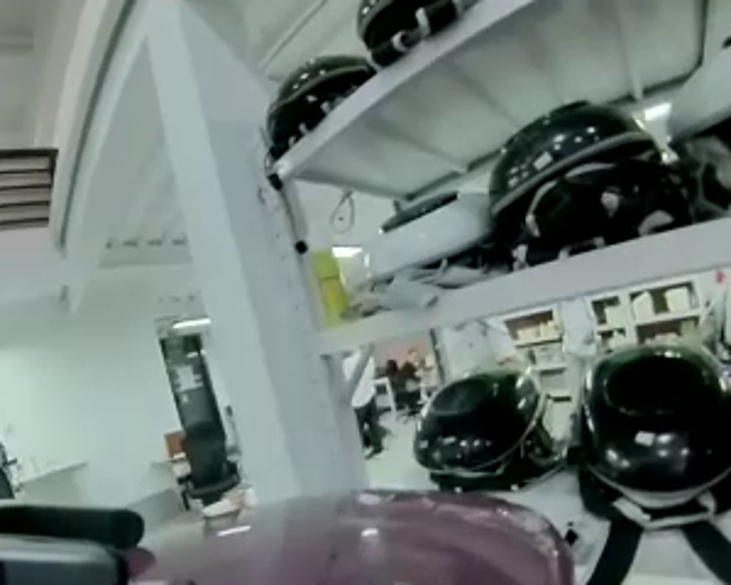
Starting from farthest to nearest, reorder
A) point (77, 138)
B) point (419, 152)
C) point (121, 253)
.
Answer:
point (121, 253) → point (77, 138) → point (419, 152)

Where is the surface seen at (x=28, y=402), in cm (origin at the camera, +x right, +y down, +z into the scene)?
(-343.5, 93.2, 268.1)

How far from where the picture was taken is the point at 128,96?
1.299 metres

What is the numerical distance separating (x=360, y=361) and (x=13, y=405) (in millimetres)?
3956

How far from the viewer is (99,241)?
2.253 meters

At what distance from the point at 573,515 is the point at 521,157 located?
0.592 metres

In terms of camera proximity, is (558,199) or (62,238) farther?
(62,238)

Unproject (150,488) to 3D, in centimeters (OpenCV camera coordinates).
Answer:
(-243.4, 216.1, 330.9)

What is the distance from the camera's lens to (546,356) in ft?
15.855

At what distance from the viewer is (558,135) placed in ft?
1.786

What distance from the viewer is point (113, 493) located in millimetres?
2983

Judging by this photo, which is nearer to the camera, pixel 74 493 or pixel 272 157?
pixel 272 157

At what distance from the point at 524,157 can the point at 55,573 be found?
688 millimetres

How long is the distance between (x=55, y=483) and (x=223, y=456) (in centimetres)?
189.3

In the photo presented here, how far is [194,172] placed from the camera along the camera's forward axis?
0.922 m

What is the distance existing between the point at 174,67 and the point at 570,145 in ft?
3.357

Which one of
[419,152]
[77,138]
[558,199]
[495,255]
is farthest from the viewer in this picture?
[77,138]

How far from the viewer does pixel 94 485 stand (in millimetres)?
2857

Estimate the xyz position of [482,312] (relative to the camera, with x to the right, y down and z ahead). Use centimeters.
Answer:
(18.4, 2.6, 59.2)

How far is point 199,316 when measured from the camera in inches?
180.90

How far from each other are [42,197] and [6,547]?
12.253ft

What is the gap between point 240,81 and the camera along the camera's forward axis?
1011mm

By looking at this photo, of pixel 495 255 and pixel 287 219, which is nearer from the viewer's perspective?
pixel 495 255
